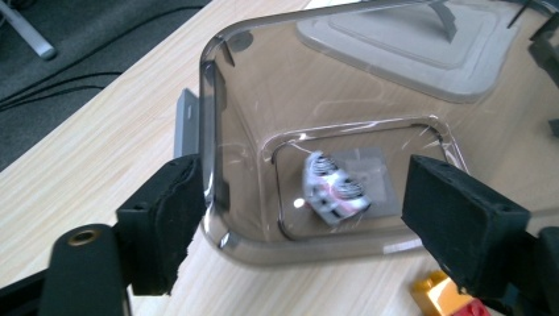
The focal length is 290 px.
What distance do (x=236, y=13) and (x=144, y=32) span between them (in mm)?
1179

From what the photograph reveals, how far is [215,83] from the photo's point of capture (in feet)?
0.59

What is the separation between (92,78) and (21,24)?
540 millimetres

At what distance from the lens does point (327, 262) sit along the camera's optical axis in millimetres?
128

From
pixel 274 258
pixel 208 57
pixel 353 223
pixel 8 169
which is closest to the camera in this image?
pixel 274 258

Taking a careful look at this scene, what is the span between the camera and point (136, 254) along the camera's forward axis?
0.222 feet

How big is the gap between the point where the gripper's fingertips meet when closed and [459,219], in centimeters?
5.5

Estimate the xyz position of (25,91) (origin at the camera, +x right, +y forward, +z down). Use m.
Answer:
(-1.103, 1.235, -0.291)

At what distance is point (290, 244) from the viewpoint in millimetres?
131

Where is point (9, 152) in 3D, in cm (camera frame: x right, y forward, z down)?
(-104.4, 110.1, -2.4)

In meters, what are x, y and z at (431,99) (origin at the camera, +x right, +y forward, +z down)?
(0.167, 0.311, -0.064)

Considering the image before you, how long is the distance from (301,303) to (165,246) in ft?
0.65

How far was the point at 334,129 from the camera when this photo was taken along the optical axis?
302 millimetres

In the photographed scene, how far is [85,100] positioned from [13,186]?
1.06 m

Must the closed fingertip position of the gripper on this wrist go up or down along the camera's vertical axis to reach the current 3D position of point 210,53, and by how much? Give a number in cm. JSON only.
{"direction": "up", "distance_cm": 7.7}

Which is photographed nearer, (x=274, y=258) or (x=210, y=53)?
(x=274, y=258)

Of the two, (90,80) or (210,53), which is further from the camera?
(90,80)

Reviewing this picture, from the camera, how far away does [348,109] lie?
1.026 feet

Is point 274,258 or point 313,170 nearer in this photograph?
point 274,258

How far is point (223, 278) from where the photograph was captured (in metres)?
0.25

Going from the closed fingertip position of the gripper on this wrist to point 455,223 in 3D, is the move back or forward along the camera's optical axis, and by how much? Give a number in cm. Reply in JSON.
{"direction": "back", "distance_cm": 3.9}

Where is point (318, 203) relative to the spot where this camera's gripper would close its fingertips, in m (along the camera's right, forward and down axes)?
(0.023, 0.123, 0.030)

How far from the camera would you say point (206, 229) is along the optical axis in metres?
0.14

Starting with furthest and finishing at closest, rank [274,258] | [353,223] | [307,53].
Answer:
[353,223] > [307,53] > [274,258]

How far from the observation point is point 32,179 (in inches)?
12.13

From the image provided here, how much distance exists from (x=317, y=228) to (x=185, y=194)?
195mm

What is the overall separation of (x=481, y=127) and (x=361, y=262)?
0.19 metres
